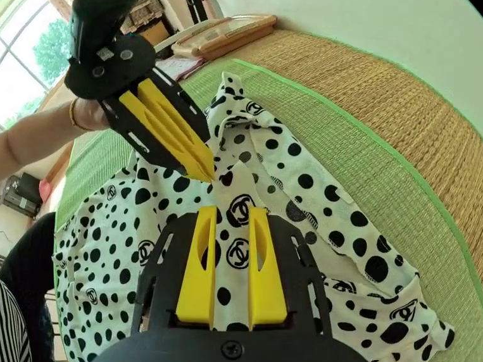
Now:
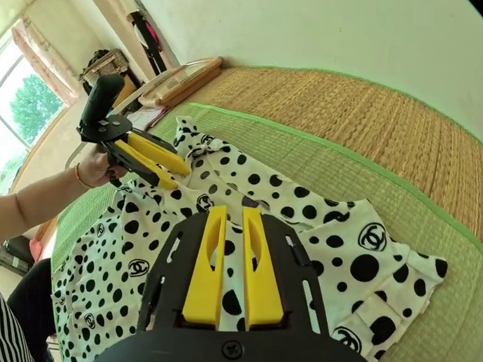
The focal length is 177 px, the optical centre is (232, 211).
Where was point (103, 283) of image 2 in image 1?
[110, 256]
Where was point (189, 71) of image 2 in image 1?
[234, 25]
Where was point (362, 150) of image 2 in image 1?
[431, 180]
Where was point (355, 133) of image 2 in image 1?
[427, 155]
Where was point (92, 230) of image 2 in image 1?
[102, 191]
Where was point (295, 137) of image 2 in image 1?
[365, 136]
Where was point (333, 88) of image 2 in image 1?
[408, 90]
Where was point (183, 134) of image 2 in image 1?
[224, 94]
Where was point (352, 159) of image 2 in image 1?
[421, 187]
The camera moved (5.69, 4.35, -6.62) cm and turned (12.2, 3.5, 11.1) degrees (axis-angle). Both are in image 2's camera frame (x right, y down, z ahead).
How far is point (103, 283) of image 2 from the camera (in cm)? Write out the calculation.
Same point in image 1: (110, 256)
Lens distortion: too large to triangulate
Depth by eye ~ 35.3 cm
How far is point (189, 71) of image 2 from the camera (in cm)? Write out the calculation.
Same point in image 1: (234, 25)
Lens distortion: too large to triangulate
Depth by eye ~ 80.2 cm
